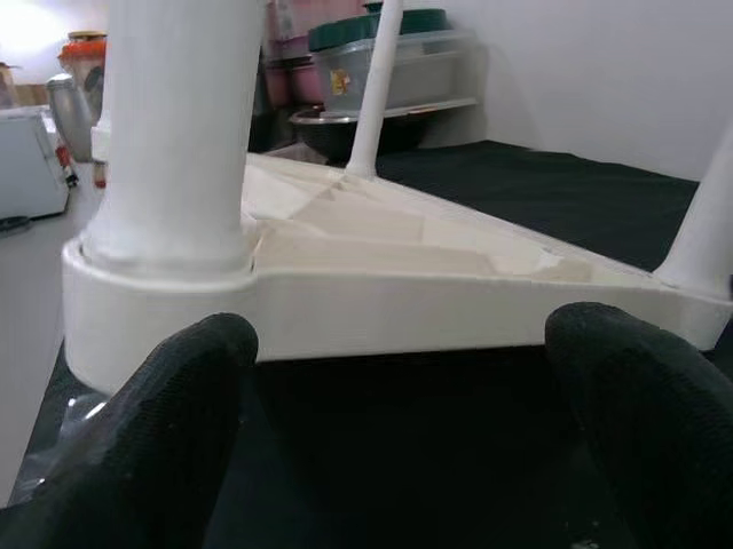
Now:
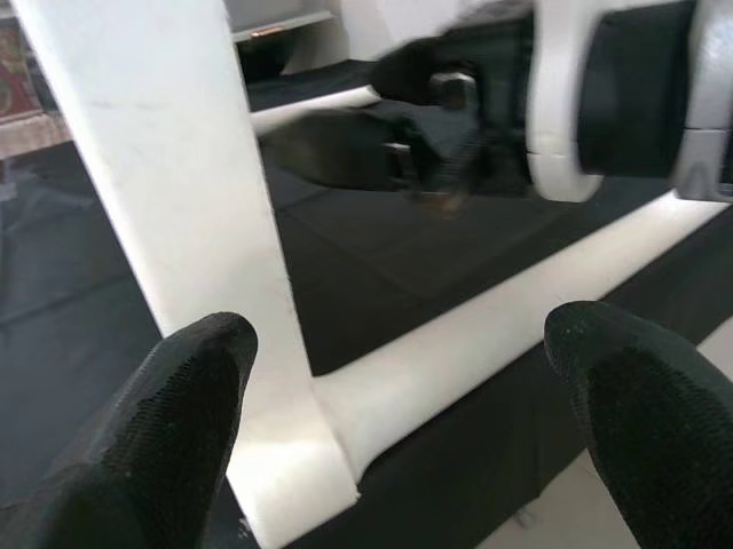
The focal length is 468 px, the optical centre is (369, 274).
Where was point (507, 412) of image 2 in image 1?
out of view
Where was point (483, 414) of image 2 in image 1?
out of view
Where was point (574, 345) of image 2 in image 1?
on the gripper
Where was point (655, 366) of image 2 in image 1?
on the gripper
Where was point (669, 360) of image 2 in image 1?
on the gripper
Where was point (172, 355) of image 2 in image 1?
on the gripper
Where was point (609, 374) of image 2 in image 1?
on the gripper
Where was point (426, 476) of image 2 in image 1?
out of view
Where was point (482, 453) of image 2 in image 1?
out of view
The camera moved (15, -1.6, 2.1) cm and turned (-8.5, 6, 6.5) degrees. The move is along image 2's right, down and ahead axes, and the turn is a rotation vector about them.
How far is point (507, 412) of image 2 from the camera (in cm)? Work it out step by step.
Same point in image 1: out of view, so can't triangulate
Depth by eye ≈ 25.4 cm
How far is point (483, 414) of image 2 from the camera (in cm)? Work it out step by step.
Same point in image 1: out of view, so can't triangulate
Depth by eye ≈ 24.3 cm
